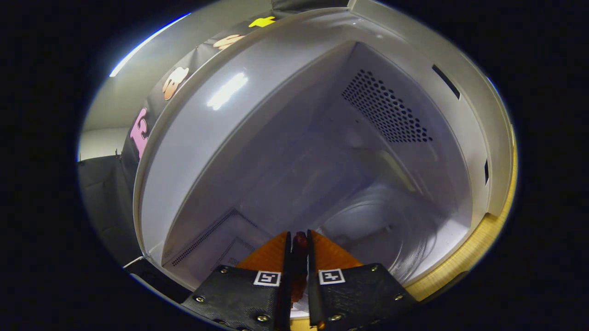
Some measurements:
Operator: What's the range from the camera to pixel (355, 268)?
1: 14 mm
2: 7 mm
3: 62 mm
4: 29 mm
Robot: 3: 62 mm
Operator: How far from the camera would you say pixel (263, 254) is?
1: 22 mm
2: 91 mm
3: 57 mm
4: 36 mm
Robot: 2: 91 mm
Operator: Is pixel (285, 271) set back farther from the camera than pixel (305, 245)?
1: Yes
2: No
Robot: 2: No
